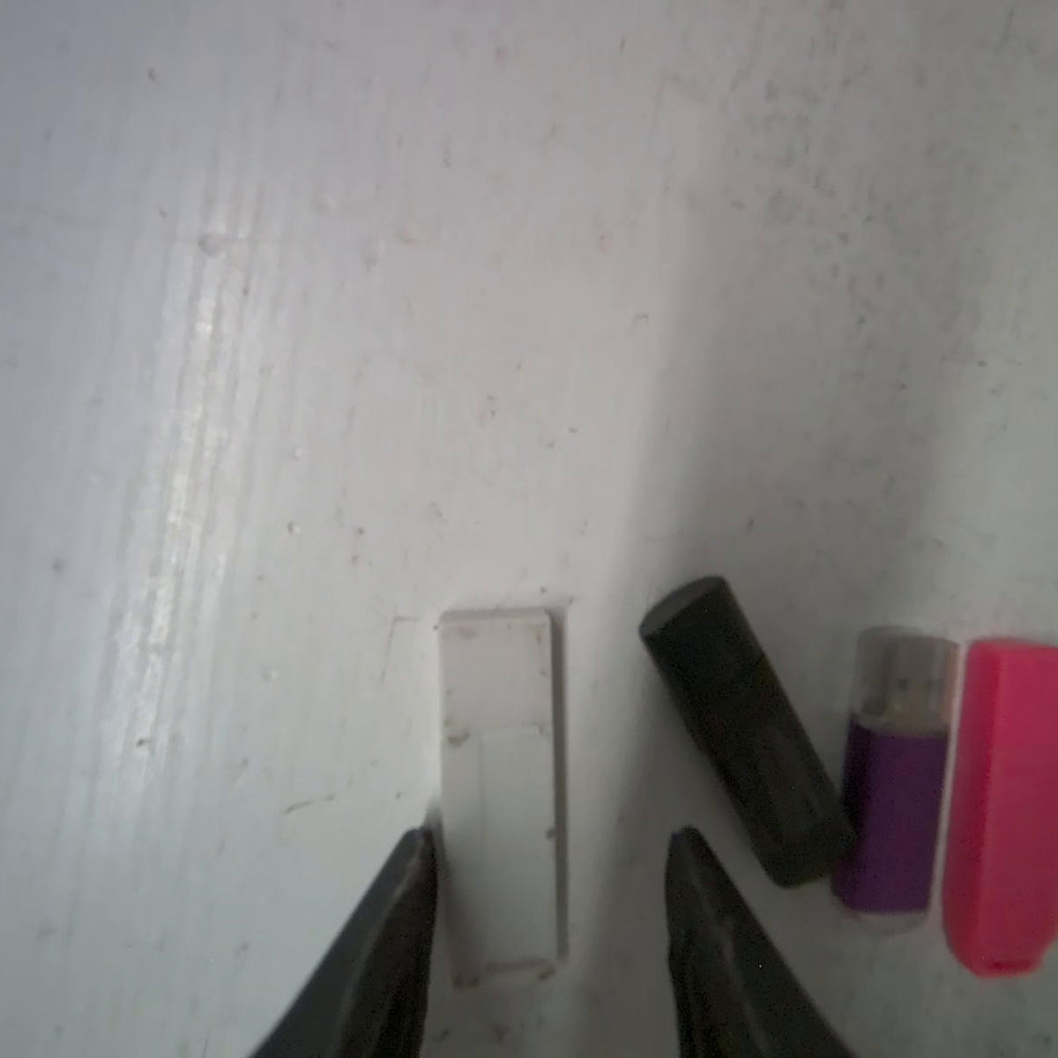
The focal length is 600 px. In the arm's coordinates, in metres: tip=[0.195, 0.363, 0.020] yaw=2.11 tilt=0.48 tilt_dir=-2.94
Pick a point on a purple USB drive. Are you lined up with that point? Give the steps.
Purple USB drive: at (905, 666)
Going straight down, the gripper lands at: (546, 838)
Gap right in the image ≈ 0.062 m
Gap up in the image ≈ 0.028 m
Image right, in the arm's axes = (cos(yaw), sin(yaw)) = (cos(2.11), sin(2.11)) = (-0.513, 0.858)
Image up, in the arm's axes = (-sin(yaw), cos(yaw)) = (-0.858, -0.513)
Move = gap right × image right + gap up × image up = 0.062 × (-0.513, 0.858) + 0.028 × (-0.858, -0.513) = (-0.056, 0.039) m
New position = tip + move = (0.195, 0.363) + (-0.056, 0.039) = (0.139, 0.402) m
Distance to move = √((-0.056)² + 0.039²) = 0.068 m
Lined up (within 0.02 m)? 0.068 ≥ 0.02, so no
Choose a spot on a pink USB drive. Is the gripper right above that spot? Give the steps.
Pink USB drive: at (1024, 689)
Going straight down, the gripper lands at: (546, 838)
Gap right in the image ≈ 0.085 m
Gap up in the image ≈ 0.024 m
Image right, in the arm's axes = (cos(yaw), sin(yaw)) = (cos(2.11), sin(2.11)) = (-0.513, 0.858)
Image up, in the arm's axes = (-sin(yaw), cos(yaw)) = (-0.858, -0.513)
Move = gap right × image right + gap up × image up = 0.085 × (-0.513, 0.858) + 0.024 × (-0.858, -0.513) = (-0.064, 0.061) m
New position = tip + move = (0.195, 0.363) + (-0.064, 0.061) = (0.131, 0.424) m
Distance to move = √((-0.064)² + 0.061²) = 0.088 m
Lined up (within 0.02 m)? 0.088 ≥ 0.02, so no
